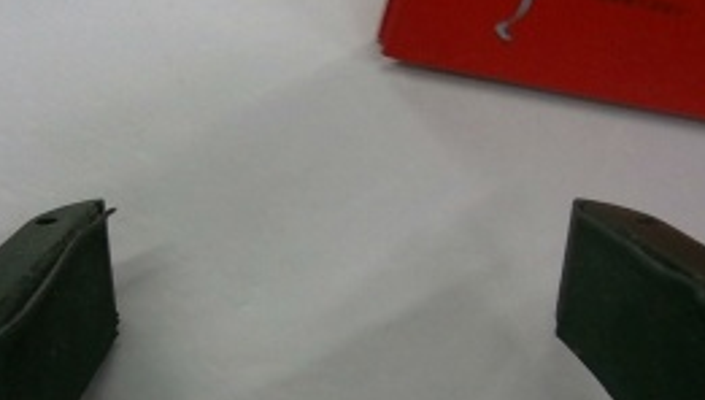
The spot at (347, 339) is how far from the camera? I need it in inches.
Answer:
4.2 in from the camera.
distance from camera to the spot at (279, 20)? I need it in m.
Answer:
Estimated at 0.141 m.
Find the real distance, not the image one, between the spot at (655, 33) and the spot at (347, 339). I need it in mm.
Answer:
roughly 95 mm
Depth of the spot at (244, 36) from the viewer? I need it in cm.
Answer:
I'd say 13.6 cm.
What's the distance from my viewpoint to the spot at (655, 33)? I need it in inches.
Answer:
Looks like 5.3 in.
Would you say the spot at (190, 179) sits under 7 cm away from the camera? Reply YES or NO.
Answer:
NO
